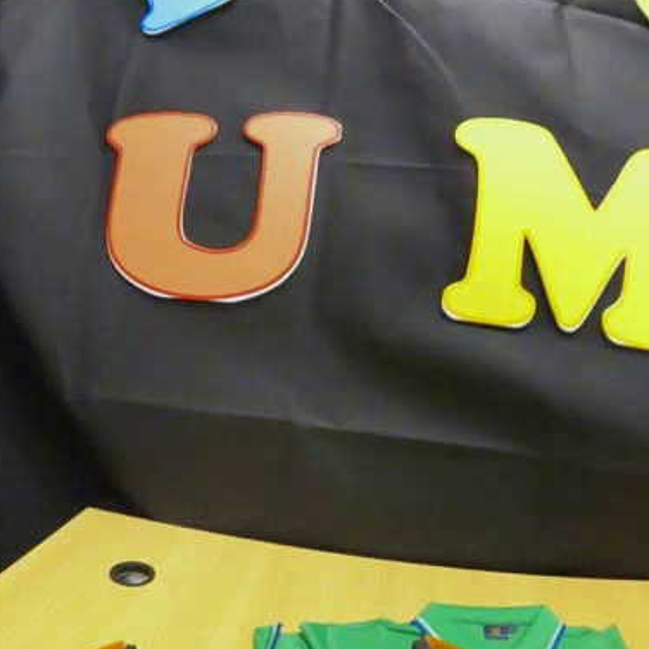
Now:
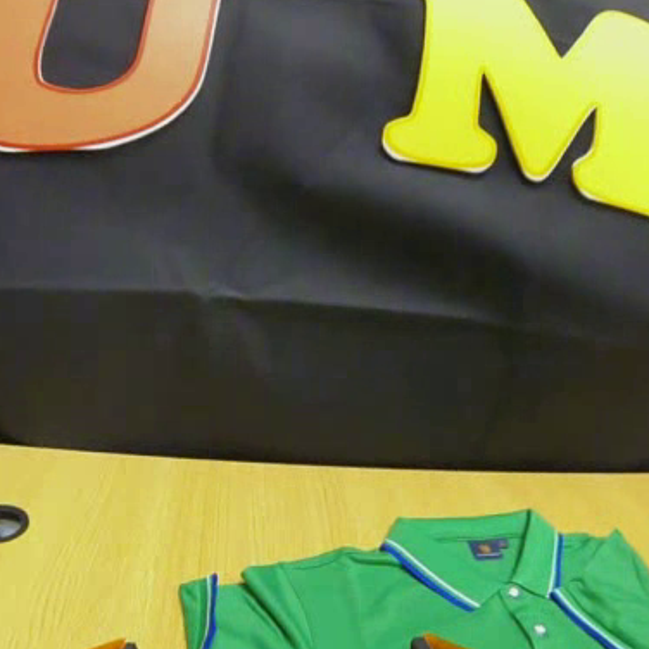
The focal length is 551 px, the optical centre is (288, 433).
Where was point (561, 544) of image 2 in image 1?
[562, 633]
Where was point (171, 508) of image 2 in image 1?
[262, 578]
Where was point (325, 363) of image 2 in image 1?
[393, 479]
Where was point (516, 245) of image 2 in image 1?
[552, 391]
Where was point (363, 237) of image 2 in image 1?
[426, 383]
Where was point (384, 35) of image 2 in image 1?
[445, 201]
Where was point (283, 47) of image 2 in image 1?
[366, 214]
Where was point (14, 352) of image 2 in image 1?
[158, 451]
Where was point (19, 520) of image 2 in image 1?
[147, 573]
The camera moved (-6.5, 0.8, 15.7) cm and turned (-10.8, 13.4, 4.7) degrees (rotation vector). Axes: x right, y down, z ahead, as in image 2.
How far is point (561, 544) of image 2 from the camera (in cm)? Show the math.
Match in image 1: (562, 633)
Lens distortion: too large to triangulate
Depth by eye ≈ 43.9 cm
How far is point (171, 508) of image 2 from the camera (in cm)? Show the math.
Match in image 1: (262, 578)
Lens distortion: too large to triangulate
Depth by eye ≈ 46.3 cm
